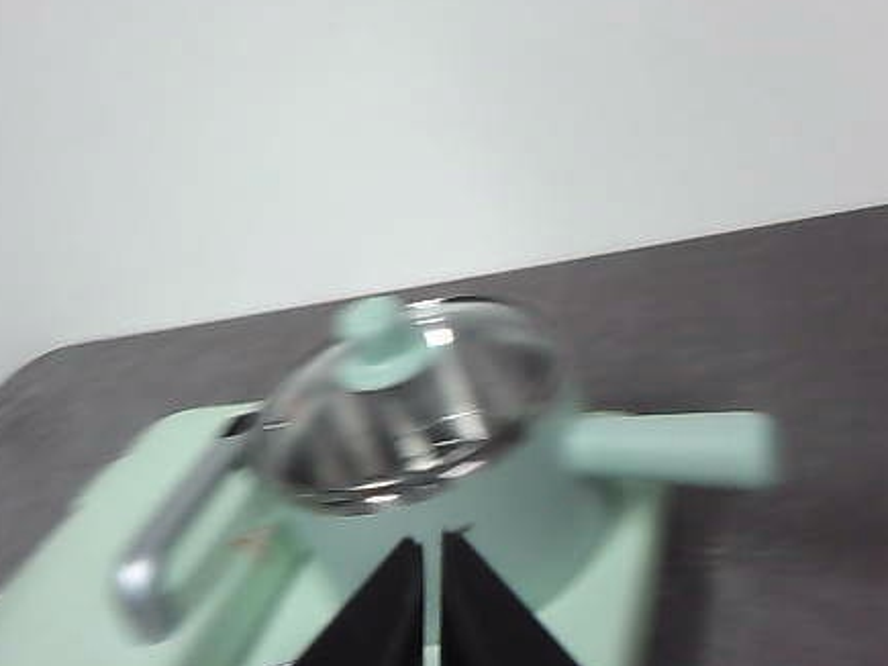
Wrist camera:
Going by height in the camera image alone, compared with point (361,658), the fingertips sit higher.
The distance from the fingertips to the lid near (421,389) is 310 millimeters.
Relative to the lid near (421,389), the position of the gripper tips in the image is lower.
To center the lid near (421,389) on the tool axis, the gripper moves 3 millimeters to the left and 104 millimeters down.
